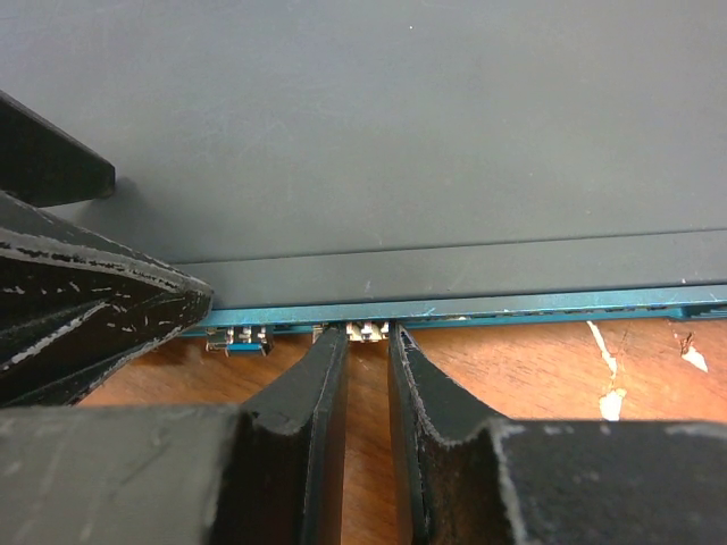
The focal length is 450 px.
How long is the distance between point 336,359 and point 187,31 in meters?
0.142

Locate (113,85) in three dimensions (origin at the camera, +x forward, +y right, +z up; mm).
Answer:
(166, -98, 73)

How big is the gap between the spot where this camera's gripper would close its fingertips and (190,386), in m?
0.081

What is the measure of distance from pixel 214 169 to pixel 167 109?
1.30 inches

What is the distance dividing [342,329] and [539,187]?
74 millimetres

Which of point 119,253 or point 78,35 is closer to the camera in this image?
point 119,253

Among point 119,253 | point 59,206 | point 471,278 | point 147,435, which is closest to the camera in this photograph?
point 147,435

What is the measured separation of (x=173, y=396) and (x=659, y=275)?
0.176 metres

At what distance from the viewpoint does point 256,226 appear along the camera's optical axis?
14.3cm

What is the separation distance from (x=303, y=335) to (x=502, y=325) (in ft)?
0.251

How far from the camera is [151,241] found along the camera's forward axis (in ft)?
0.484

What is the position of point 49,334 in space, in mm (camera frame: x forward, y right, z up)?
(85, -62, -11)

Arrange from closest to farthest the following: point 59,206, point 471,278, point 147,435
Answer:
point 147,435 → point 471,278 → point 59,206

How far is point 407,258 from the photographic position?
0.135 meters

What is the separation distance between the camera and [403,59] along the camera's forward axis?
0.152 m

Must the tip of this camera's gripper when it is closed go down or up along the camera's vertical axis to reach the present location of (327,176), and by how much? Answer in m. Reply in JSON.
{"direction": "up", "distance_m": 0.051}

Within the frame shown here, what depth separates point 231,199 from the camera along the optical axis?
0.483 ft

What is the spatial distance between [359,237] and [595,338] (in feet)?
0.315

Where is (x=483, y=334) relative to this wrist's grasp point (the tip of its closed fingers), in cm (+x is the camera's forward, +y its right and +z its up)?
(1.9, 4.3, -0.3)

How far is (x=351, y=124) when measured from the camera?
0.149 meters

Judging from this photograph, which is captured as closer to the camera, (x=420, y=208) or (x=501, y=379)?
(x=420, y=208)

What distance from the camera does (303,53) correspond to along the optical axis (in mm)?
158

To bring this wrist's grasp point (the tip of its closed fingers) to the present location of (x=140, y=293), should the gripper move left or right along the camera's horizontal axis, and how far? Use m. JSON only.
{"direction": "left", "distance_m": 0.051}

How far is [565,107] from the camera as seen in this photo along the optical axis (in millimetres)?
141

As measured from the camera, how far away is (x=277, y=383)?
0.094 meters

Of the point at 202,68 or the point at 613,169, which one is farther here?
the point at 202,68

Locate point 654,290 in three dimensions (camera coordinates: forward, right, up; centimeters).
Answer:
(12.4, 7.9, -0.3)
